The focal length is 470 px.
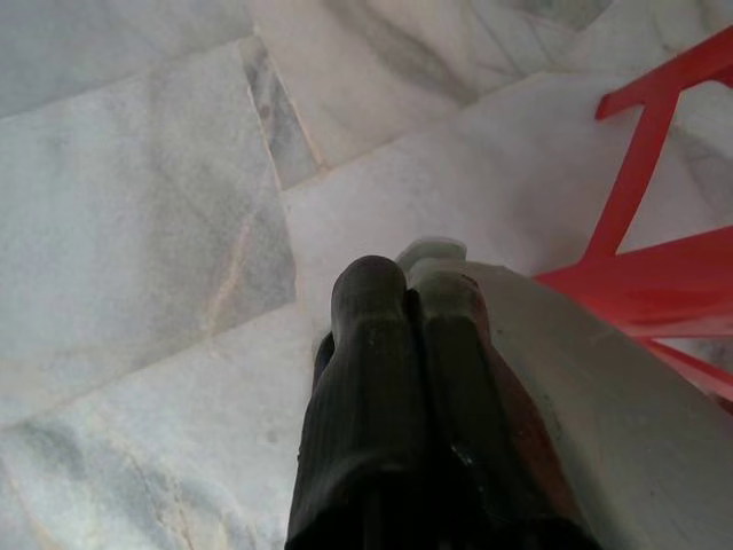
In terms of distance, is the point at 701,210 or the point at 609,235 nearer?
the point at 609,235

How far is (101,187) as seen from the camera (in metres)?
0.540

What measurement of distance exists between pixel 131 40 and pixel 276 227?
0.936 ft

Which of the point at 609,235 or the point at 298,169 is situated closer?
the point at 609,235

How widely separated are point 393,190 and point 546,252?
0.205 meters

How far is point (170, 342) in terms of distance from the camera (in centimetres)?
52.7

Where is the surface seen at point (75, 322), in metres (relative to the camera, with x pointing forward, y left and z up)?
(0.522, 0.319, -0.054)

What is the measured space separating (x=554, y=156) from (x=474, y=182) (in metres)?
0.113

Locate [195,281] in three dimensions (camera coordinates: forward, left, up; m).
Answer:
(0.536, 0.191, -0.008)

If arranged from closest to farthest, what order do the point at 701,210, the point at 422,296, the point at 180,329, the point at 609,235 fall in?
1. the point at 422,296
2. the point at 609,235
3. the point at 180,329
4. the point at 701,210

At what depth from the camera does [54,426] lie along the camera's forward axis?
50.8 cm

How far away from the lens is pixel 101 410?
513 millimetres

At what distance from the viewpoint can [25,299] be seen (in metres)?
0.521

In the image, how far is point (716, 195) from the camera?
59.9 centimetres

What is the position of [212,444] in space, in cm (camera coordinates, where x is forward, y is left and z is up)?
(51.8, 16.5, -18.8)

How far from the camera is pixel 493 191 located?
576 millimetres

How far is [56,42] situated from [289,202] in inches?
13.02

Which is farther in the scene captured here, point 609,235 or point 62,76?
point 62,76

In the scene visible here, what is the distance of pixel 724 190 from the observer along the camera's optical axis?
60.1cm

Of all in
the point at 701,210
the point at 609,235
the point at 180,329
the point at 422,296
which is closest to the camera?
the point at 422,296

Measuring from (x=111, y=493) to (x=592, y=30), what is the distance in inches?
31.83

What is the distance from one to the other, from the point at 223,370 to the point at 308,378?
95 millimetres

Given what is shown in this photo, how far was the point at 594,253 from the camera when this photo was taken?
17.99 inches
